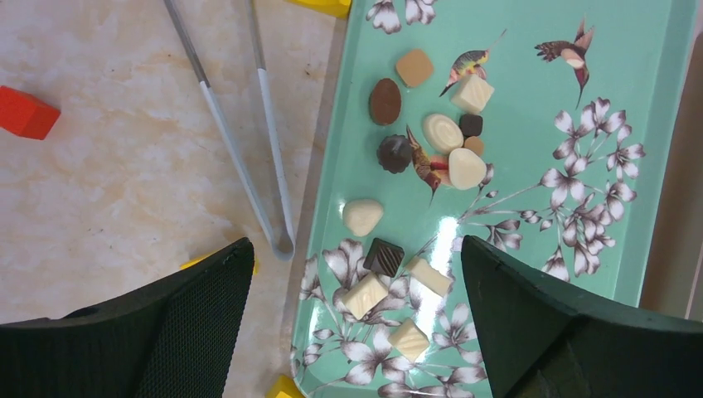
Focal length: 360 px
how far is the orange block near (27, 116) in front of gripper along the direction its pointing
A. 325 millimetres B. 68 millimetres C. 114 millimetres D. 193 millimetres
Answer: C
Does the orange block near (27, 116) lie left or right of the jaws?
A. right B. left
Answer: B
